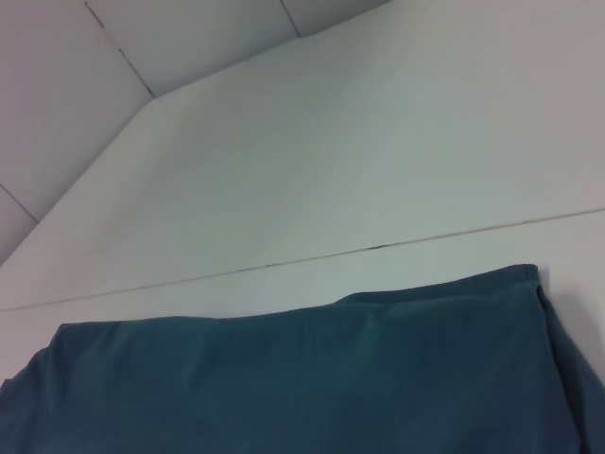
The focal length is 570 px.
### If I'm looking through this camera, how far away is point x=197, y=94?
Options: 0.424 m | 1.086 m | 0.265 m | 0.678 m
1.086 m

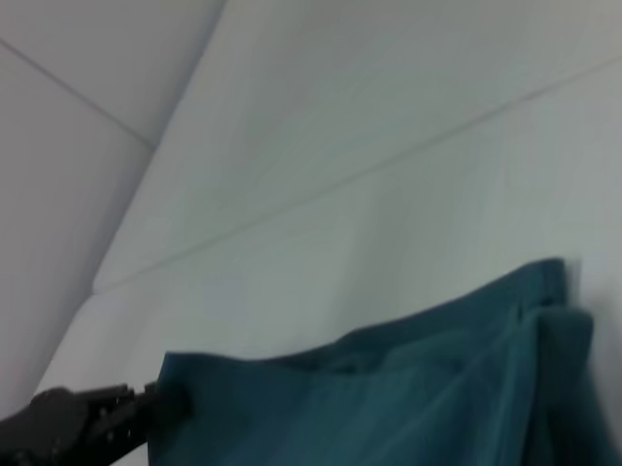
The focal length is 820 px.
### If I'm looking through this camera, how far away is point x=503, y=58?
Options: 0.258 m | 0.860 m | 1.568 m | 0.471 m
0.471 m

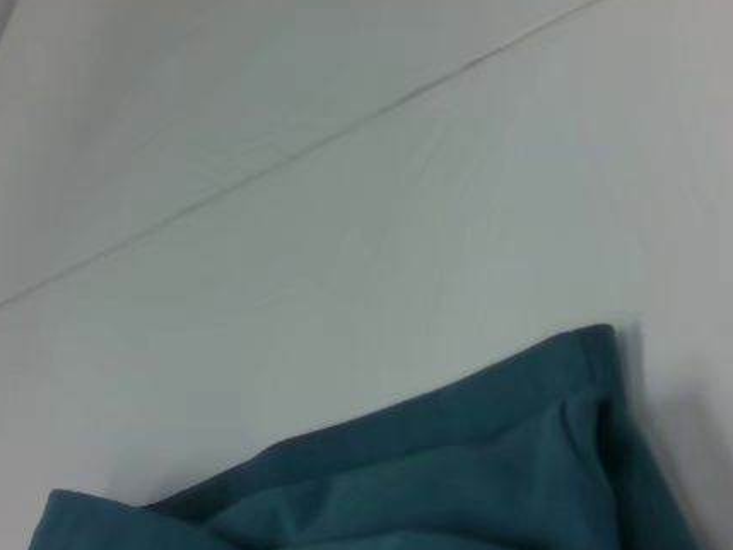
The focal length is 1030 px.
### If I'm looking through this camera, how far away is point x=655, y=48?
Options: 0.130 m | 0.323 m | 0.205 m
0.323 m

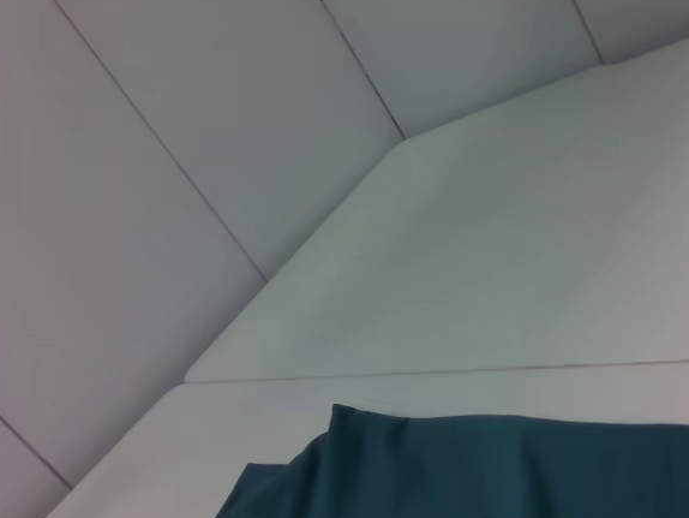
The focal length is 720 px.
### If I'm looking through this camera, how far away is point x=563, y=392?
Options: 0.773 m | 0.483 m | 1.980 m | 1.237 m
0.483 m

